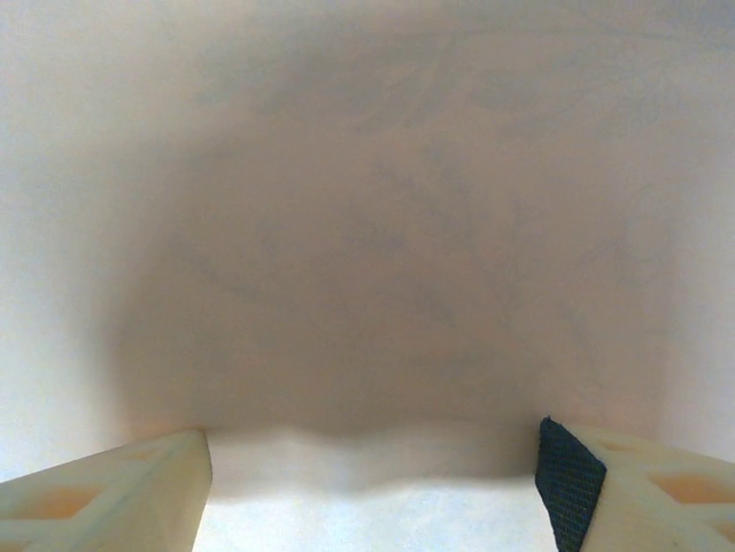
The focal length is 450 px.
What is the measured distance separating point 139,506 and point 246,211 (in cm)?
5.1

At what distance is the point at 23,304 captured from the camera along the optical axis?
0.086m

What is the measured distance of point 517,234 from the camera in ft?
0.276

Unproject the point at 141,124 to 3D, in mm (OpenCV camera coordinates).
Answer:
(-41, -27, 80)

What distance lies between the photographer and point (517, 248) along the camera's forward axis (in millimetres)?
85

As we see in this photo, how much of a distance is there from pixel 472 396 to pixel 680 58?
7.2 cm

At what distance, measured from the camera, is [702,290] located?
87 mm

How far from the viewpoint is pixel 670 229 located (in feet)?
0.276

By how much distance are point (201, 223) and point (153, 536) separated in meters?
0.053

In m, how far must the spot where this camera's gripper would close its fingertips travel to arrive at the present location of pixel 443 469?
0.015

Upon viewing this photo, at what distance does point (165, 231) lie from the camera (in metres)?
0.084

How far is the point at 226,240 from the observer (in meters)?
0.084

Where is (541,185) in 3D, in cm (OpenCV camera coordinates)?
(3.1, -1.7, 8.2)

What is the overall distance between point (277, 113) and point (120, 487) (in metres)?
0.065

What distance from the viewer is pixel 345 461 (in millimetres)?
93

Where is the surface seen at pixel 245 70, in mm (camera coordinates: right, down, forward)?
(-22, -36, 78)

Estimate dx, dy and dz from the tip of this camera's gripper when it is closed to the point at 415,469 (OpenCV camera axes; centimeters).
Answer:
(0.8, 0.5, 0.0)

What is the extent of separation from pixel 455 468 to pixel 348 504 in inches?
0.94

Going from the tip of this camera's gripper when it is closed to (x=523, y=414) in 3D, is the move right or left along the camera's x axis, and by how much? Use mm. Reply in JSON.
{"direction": "right", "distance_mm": 30}

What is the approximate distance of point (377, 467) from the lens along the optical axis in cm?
9.3

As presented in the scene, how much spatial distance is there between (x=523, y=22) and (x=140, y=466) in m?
0.099
